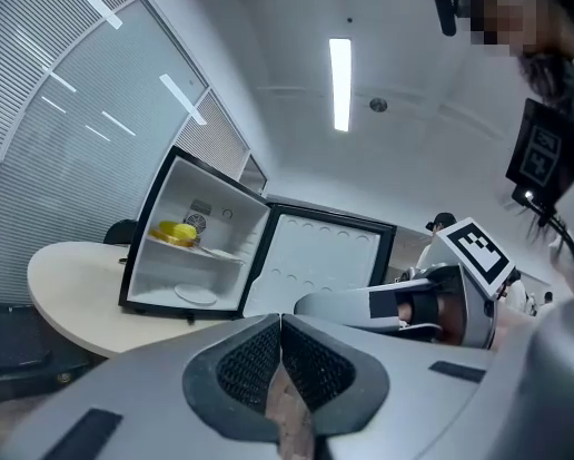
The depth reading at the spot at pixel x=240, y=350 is 67 millimetres.
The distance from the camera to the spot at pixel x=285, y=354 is 96 millimetres.
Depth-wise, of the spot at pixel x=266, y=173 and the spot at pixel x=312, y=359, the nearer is the spot at pixel x=312, y=359.
